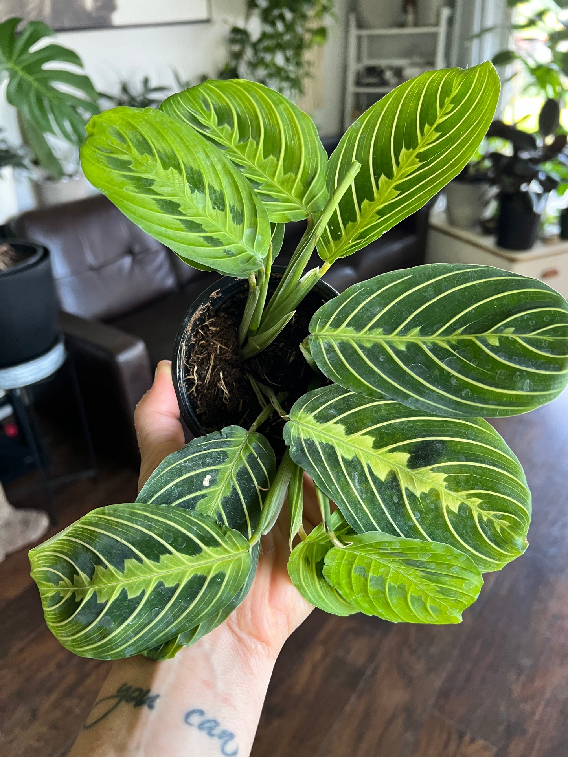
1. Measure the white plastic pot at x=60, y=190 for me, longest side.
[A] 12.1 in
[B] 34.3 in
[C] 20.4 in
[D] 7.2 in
[D]
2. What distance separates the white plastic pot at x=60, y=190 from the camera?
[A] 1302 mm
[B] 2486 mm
[B]
